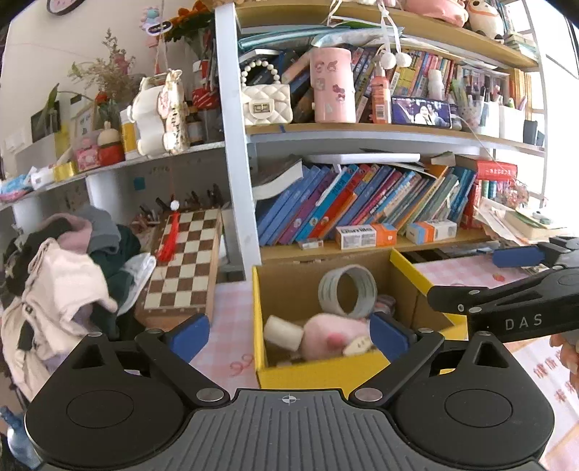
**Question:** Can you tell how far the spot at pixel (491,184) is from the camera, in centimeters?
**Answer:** Looks like 67.3 cm.

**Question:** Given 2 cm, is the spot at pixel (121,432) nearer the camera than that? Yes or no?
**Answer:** no

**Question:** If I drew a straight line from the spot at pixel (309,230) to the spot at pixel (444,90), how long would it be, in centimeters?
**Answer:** Somewhere around 51.0 cm.

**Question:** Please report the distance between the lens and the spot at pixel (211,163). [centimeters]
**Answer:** Around 77.6 cm.

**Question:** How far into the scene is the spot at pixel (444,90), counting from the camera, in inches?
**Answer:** Close to 19.8 in.

